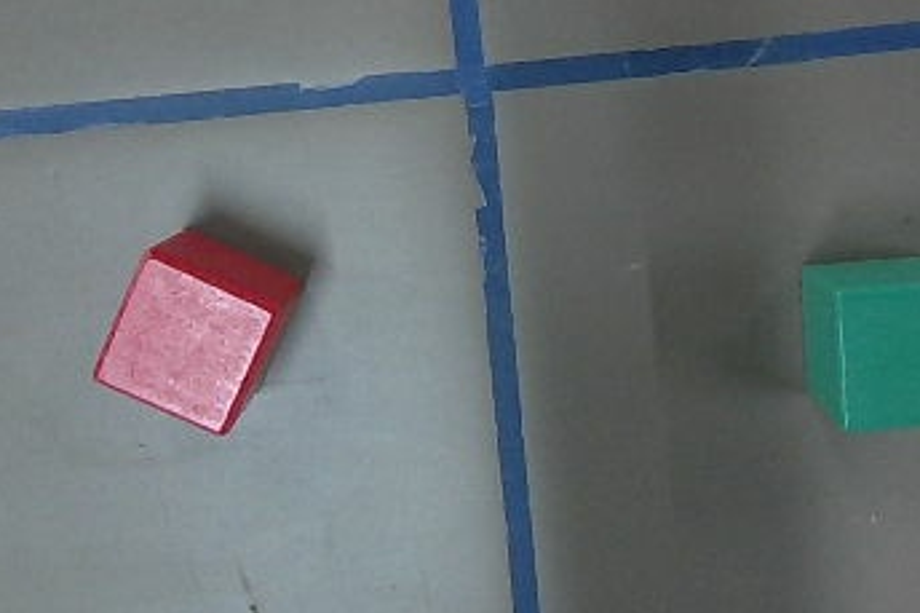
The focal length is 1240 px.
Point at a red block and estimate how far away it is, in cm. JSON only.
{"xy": [201, 335], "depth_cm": 40.8}
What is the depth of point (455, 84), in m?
0.449
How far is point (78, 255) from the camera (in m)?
0.456
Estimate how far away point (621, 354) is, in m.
0.462
